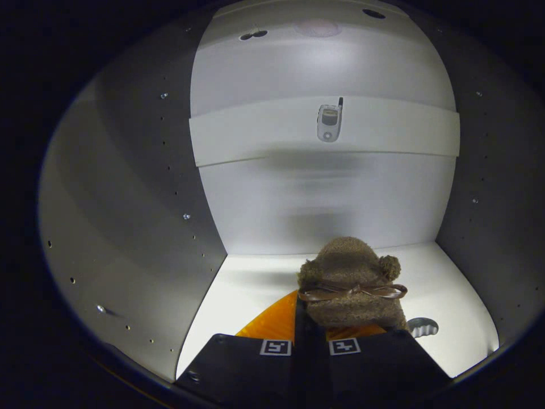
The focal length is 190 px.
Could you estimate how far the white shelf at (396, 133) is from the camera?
16.2 cm

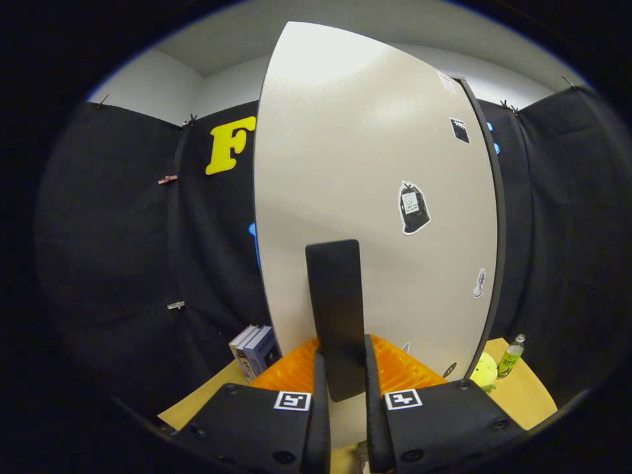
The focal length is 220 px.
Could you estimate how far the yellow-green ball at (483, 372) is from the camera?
27.4 cm

